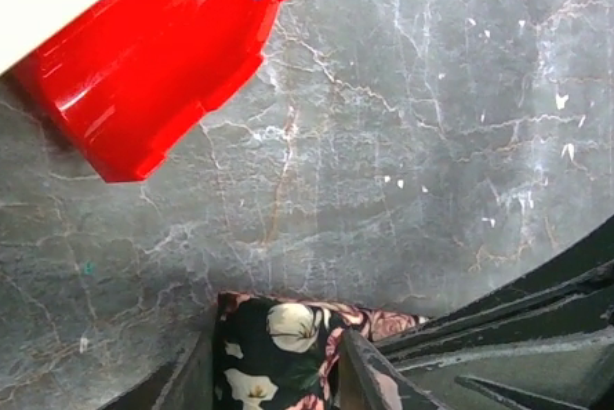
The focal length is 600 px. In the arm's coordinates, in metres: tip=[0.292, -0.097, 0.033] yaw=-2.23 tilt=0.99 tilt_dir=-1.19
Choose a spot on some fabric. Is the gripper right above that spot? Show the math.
Fabric: at (278, 334)
Spot straight below the gripper: (273, 345)
Gap right in the image ≈ -0.001 m
Gap up in the image ≈ 0.003 m
Image right, in the arm's axes = (cos(yaw), sin(yaw)) = (cos(-2.23), sin(-2.23)) = (-0.612, -0.790)
Image up, in the arm's axes = (-sin(yaw), cos(yaw)) = (0.790, -0.612)
Move = gap right × image right + gap up × image up = -0.001 × (-0.612, -0.790) + 0.003 × (0.790, -0.612) = (0.003, -0.001) m
New position = tip + move = (0.292, -0.097) + (0.003, -0.001) = (0.295, -0.098) m
Distance to move = √(0.003² + (-0.001)²) = 0.003 m
Lined up (within 0.02 m)? 0.003 < 0.02, so yes
